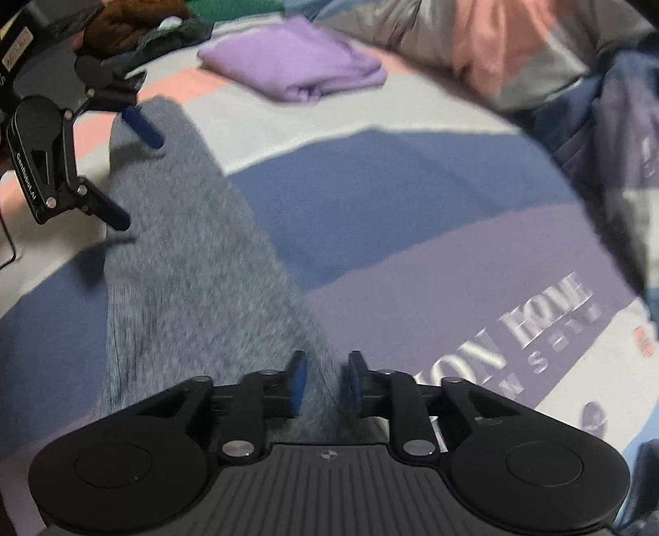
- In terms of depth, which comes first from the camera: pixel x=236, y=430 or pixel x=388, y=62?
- pixel x=236, y=430
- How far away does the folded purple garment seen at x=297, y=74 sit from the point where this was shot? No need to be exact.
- 30 cm
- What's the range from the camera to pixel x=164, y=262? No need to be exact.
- 19 cm
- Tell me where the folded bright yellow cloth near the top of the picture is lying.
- The folded cloth near the top is light purple, not bright yellow, and it is lying on the bedding.
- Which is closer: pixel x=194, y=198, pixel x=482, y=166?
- pixel x=194, y=198
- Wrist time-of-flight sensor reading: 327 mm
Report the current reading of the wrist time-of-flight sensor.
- The wrist time-of-flight sensor reads 327 mm.
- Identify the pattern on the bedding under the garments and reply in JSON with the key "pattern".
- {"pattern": "striped"}
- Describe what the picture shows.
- Black robotic grippers are positioned around a grey knitted fabric item spread on multicoloured bedding, with other cloth items nearby.
